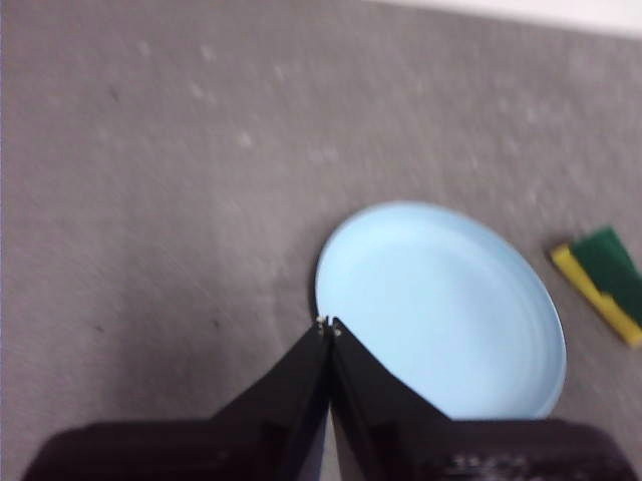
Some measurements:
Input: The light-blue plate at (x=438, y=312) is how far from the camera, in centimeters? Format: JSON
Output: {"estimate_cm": 36.5}
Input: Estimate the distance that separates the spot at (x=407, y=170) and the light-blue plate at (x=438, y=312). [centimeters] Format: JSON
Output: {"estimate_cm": 16.5}
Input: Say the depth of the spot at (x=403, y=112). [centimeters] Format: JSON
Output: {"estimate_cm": 52.8}
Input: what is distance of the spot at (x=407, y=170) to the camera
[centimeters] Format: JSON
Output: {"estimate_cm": 46.8}
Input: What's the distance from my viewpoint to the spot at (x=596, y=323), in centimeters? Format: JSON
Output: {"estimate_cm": 41.1}
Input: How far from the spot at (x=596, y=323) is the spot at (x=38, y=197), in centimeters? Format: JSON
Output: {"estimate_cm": 47.4}
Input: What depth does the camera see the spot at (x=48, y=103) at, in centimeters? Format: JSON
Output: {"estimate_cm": 39.9}
